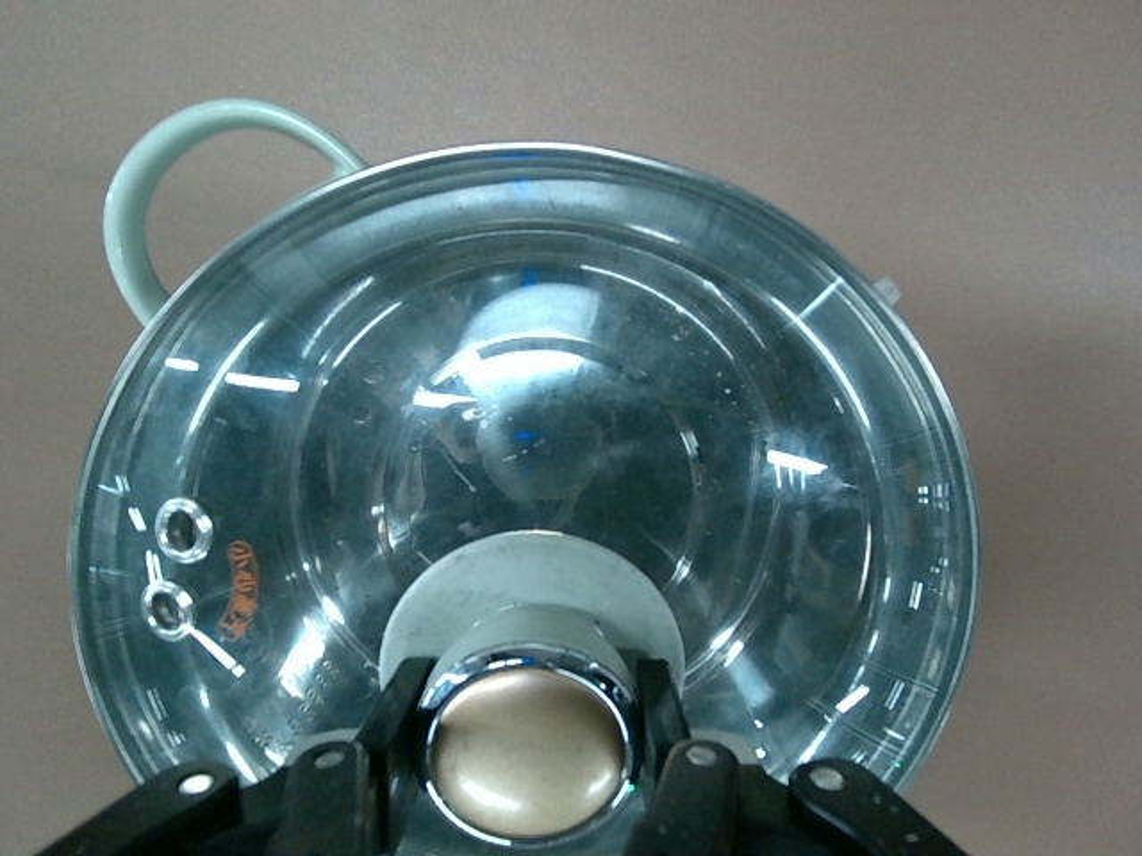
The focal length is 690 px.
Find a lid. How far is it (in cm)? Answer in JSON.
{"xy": [489, 339], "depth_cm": 20.3}
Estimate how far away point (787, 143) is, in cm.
29.5
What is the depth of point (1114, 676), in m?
0.360
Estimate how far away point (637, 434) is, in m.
0.214
